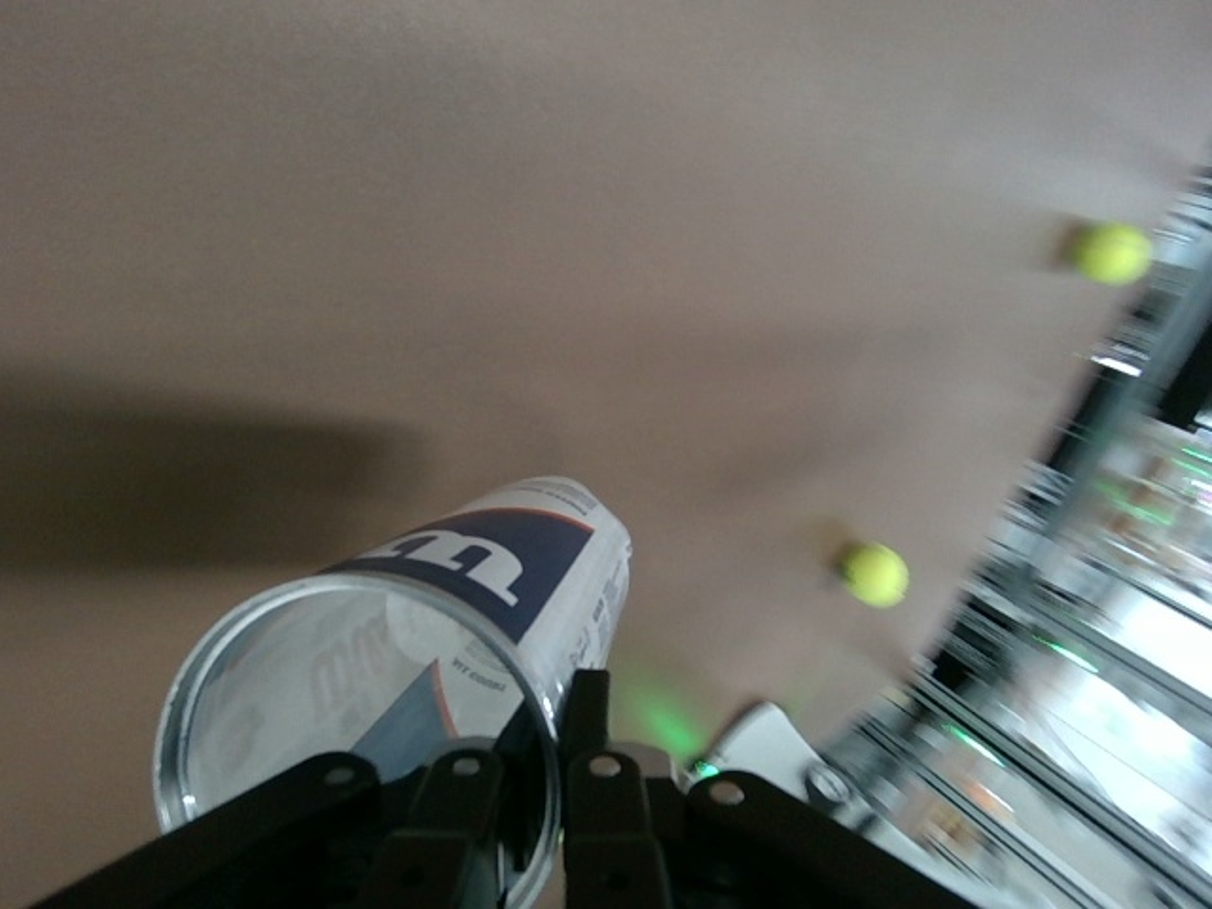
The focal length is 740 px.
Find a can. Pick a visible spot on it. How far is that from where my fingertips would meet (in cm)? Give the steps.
Where the fingertips would meet: at (565, 740), depth ~ 16.4 cm
Can: at (406, 652), depth ~ 19.9 cm
Ahead = object depth - fingertip depth = 19.9 - 16.4 = 3.5 cm
Right of the fingertips ~ -4.6 cm
Down from the fingertips ~ -1.1 cm
Total distance = sqrt(ahead**2 + right**2 + down**2) = sqrt(3.5**2 + (-4.6)**2 + (-1.1)**2) = 5.9 cm
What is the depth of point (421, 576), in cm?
14.1
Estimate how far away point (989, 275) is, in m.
0.734
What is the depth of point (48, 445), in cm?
25.4
